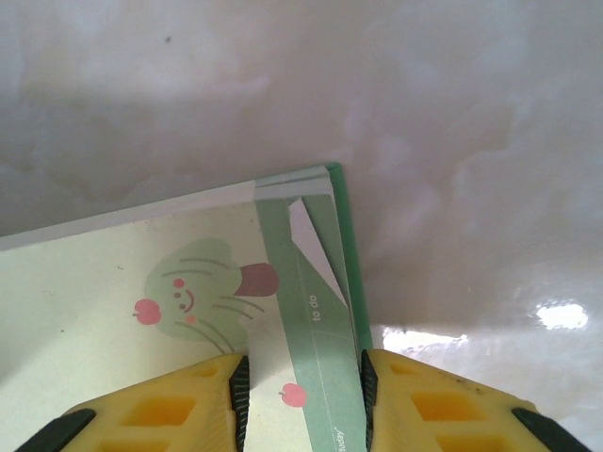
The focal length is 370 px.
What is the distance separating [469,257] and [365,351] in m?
0.035

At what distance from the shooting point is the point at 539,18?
72 mm

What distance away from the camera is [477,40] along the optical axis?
76 millimetres

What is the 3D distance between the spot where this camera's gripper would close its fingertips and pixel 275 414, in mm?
15

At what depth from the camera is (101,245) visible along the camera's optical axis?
0.090 meters

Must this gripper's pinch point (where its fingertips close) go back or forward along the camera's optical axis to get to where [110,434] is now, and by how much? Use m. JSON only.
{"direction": "back", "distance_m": 0.036}

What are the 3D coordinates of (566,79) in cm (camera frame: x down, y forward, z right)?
(-3.0, 7.4, 5.4)

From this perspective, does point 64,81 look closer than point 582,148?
No

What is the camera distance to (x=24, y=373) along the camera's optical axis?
0.110m

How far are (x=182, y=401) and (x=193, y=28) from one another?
84mm

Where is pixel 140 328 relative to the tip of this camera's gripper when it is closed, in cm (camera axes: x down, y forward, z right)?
(-1.0, 0.1, -4.2)

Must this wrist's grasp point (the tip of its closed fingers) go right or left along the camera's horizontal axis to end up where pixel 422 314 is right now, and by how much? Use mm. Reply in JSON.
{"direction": "right", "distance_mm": 32}

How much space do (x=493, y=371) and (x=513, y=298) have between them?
23 mm

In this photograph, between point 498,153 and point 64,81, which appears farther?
point 64,81

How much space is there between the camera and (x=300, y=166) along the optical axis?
0.094 metres

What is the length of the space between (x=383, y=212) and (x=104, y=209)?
8.5 cm

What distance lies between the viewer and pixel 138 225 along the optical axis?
0.283 ft

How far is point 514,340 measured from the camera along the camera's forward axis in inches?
3.75

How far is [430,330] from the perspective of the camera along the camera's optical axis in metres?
0.100

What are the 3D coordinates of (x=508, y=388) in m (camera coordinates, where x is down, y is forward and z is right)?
(0.043, 0.100, 0.057)

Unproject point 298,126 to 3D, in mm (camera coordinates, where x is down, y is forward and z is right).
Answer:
(-25, 91, -1)

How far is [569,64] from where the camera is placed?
0.073m

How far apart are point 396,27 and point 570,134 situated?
1.69 inches

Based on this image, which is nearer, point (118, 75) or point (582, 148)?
point (582, 148)

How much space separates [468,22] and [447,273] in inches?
2.24
